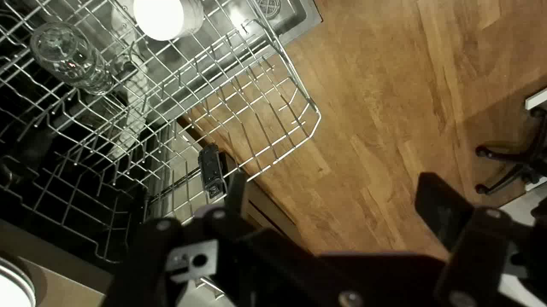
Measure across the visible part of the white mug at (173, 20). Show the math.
Real size ≈ 11.3 cm
Edge pixels: (136, 20), (203, 20)
Apparent size = 203 - 136 = 67 px
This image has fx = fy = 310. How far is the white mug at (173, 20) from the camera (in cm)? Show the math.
Distance = focal length · real size / apparent size = 310 · 11.3 / 67 = 52.3 cm
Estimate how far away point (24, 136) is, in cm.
60.8
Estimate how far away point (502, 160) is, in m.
1.897
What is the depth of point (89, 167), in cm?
71.9
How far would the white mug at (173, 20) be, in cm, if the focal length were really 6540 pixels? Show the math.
Distance = focal length · real size / apparent size = 6540 · 11.3 / 67 = 1103.0 cm
